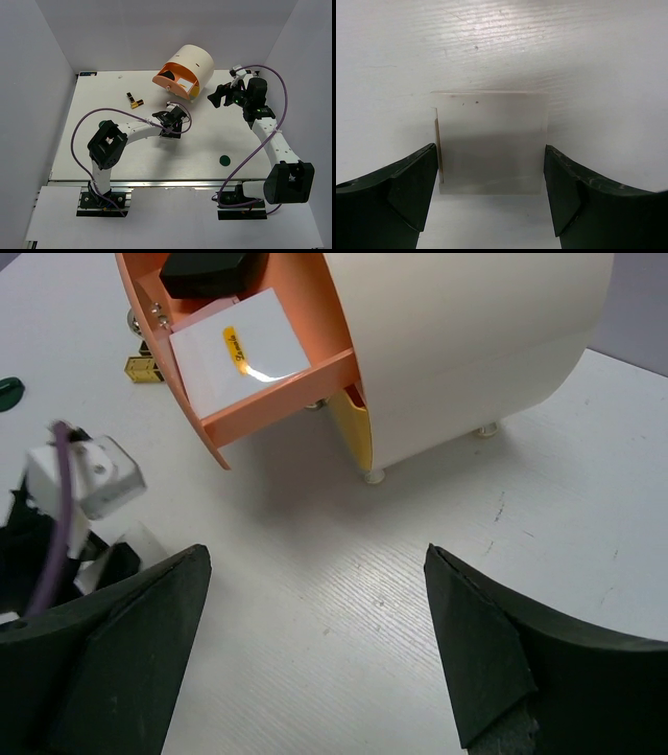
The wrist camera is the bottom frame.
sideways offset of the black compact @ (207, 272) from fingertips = left by 0.080 meters
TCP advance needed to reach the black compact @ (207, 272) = 0.215 meters
